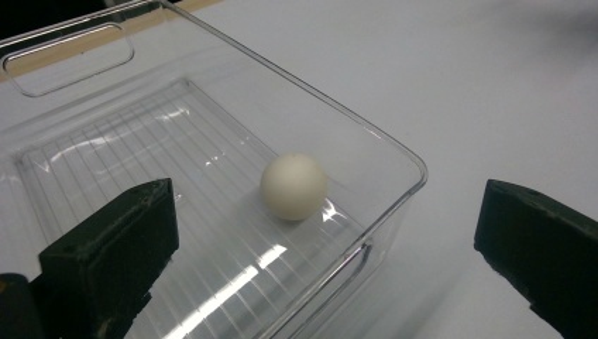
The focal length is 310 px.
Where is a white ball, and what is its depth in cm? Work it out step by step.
Pixel: (294, 187)
Opposite edges: (261, 187), (326, 187)
Span in pixels = 326 - 261 = 65 px
True span: about 3.8 cm
Distance from the camera = focal length * true span / span in pixels = 310 * 3.8 / 65 = 18.1 cm
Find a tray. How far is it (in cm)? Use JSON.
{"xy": [161, 103], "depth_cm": 27.8}
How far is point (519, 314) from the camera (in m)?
0.161
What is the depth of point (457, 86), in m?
0.285
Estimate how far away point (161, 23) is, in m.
0.253
